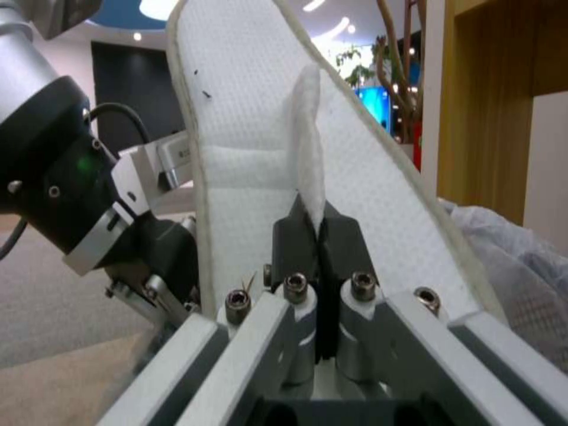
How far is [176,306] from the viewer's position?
0.556 ft

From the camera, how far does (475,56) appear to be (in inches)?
19.94

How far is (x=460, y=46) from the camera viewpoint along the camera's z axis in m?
0.495

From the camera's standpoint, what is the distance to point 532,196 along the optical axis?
41.74 inches

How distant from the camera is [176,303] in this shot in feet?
0.554

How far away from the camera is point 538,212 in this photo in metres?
1.059

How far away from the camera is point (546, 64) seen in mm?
542

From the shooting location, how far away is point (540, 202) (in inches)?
41.40

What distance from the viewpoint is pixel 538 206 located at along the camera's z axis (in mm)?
1058
